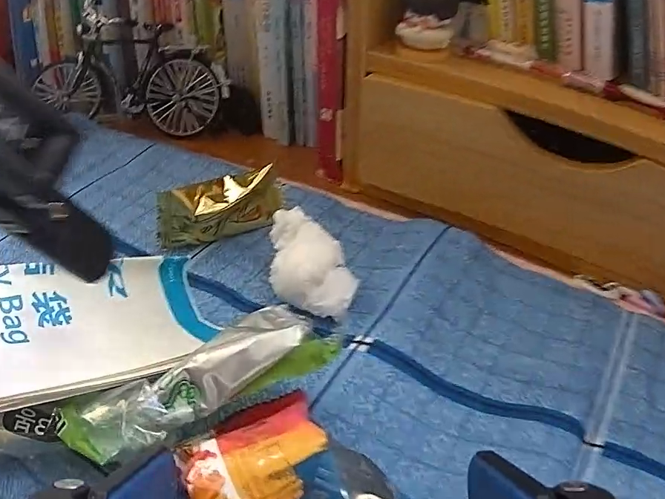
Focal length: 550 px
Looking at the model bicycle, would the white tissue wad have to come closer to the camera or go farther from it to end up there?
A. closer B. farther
B
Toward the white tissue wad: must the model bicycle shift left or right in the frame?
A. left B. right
B
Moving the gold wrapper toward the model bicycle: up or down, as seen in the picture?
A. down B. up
B
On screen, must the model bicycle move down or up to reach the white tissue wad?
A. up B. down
B
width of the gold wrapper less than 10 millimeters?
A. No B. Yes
A
